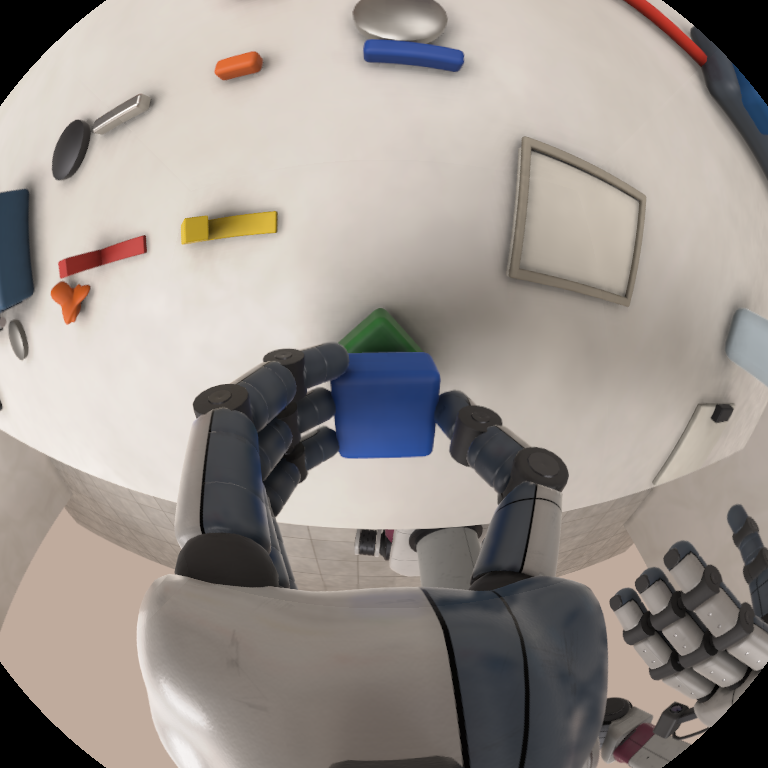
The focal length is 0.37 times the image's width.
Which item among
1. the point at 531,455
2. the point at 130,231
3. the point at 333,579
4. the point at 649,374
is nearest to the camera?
the point at 531,455

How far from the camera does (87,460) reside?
253 millimetres

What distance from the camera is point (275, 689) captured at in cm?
1.5

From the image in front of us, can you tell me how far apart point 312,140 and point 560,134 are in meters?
0.165

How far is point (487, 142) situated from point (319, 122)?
10.3 cm

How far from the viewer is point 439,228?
15.3cm

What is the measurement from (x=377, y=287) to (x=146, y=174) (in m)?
0.199

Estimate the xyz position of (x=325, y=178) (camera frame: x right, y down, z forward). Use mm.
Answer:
(-34, -121, 136)

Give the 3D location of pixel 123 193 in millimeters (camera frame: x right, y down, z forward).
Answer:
(-199, -145, 116)

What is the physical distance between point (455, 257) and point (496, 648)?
0.181 meters

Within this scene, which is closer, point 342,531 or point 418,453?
point 418,453

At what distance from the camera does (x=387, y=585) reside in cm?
204.2

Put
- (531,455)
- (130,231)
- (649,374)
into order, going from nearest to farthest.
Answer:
(531,455), (130,231), (649,374)

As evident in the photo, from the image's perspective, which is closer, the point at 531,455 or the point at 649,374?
the point at 531,455

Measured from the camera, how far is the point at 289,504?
0.890 ft

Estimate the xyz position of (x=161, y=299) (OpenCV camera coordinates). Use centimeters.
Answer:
(-16.8, -6.4, 16.3)

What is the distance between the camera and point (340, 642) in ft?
0.071

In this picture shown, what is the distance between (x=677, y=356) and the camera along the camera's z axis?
0.199 m

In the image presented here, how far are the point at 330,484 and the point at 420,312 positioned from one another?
0.176 m

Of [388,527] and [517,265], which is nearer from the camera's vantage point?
[517,265]

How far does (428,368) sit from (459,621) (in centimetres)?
10.8

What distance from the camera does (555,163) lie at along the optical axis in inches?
4.80

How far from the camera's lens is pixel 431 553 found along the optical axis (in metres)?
0.568
